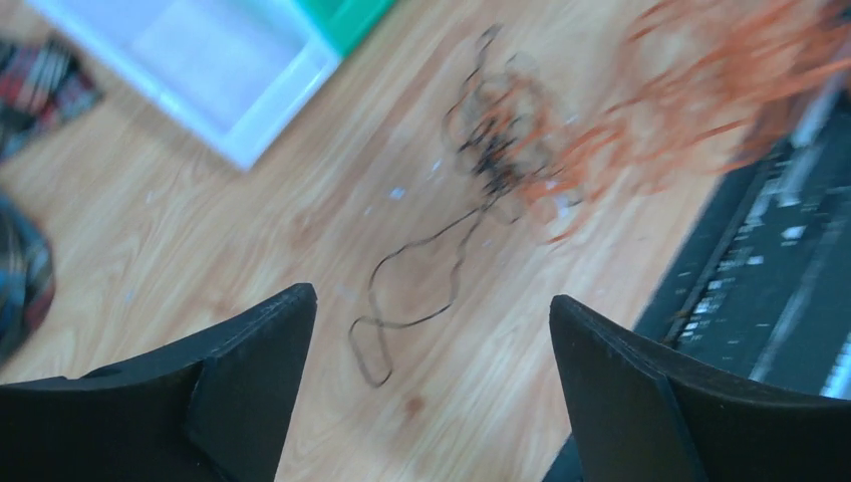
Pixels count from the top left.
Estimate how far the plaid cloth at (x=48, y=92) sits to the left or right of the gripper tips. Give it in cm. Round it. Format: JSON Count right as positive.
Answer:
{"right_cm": -33}
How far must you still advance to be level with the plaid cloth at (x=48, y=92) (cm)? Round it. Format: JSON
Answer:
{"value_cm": 24}
